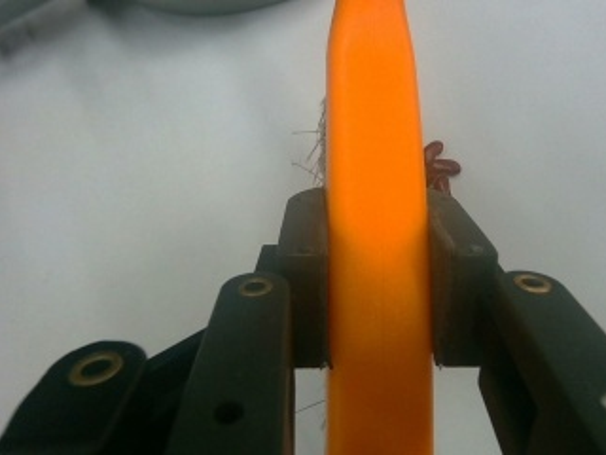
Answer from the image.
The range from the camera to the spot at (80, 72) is 27.1 cm.
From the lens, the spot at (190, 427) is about 4.7 cm away.
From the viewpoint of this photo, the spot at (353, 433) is 7.5 cm away.
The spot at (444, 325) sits 7.7 cm from the camera.
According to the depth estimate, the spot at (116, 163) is 24.3 cm from the camera.
